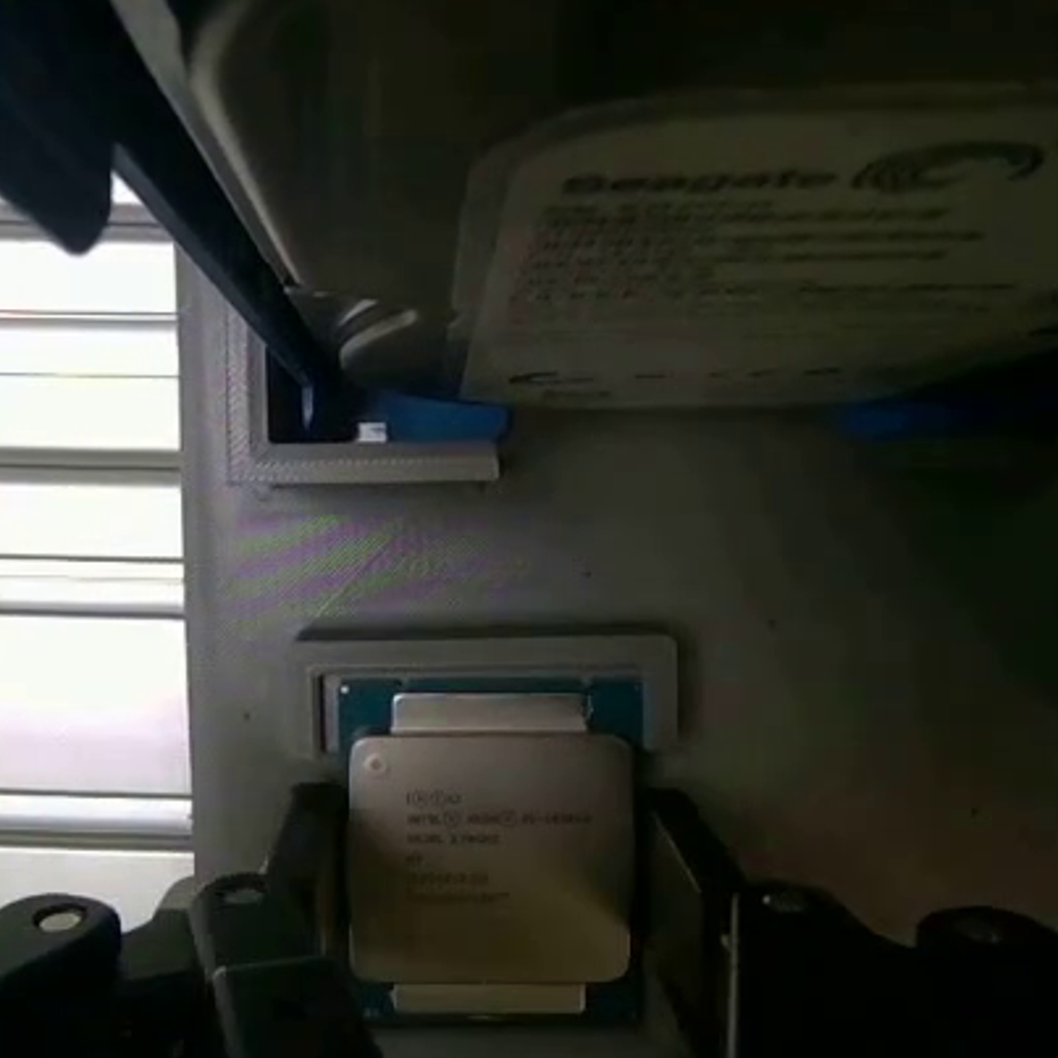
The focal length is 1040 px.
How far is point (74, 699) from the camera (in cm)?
17.4
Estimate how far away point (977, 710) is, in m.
0.162
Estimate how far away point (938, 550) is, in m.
0.161
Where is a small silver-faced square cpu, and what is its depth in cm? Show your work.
Pixel: (489, 841)
Edge pixels: (490, 733), (490, 983)
Size in pixels = 983 − 733 = 250 px
Actual size ≈ 3.7 cm
Distance = focal length × actual size ÷ size in pixels = 1040 × 3.7 ÷ 250 = 15.4 cm
